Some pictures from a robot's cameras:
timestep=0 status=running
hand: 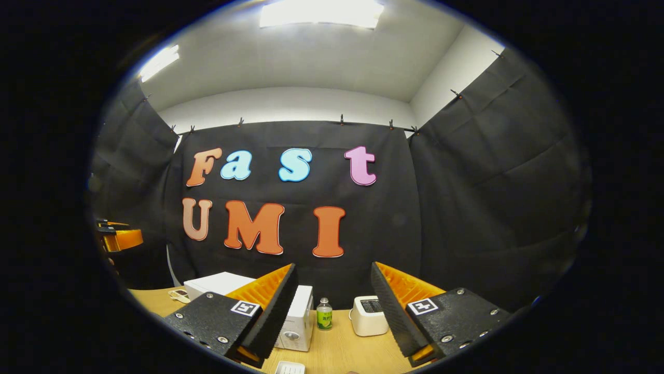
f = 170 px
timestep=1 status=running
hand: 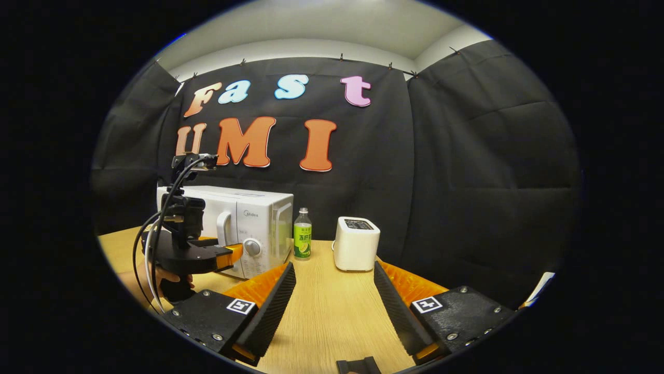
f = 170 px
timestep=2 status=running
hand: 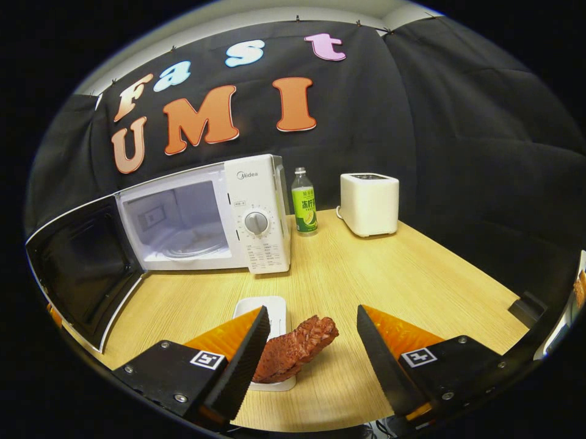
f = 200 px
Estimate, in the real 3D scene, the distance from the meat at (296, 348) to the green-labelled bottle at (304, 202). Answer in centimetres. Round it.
41
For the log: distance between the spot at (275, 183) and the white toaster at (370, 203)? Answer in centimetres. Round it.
23
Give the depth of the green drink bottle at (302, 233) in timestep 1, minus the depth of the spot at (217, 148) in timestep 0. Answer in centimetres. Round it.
-42
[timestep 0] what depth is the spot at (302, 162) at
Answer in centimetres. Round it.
92
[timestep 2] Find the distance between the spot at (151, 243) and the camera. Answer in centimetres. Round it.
45
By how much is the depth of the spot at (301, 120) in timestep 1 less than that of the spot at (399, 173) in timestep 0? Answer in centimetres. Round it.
17
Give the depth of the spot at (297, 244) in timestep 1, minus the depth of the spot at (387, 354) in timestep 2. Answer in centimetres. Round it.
45
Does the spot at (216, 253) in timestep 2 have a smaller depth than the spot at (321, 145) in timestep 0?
Yes
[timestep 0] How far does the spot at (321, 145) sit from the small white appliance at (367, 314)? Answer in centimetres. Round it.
100
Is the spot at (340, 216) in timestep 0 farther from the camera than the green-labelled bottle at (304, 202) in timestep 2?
Yes
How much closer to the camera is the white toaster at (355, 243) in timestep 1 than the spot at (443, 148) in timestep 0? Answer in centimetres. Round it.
35
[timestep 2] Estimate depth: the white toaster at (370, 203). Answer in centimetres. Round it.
43
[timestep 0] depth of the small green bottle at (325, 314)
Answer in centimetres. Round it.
45
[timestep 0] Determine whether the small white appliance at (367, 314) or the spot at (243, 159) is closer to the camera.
small white appliance at (367, 314)
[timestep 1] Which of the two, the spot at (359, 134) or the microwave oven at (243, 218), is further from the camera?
spot at (359, 134)
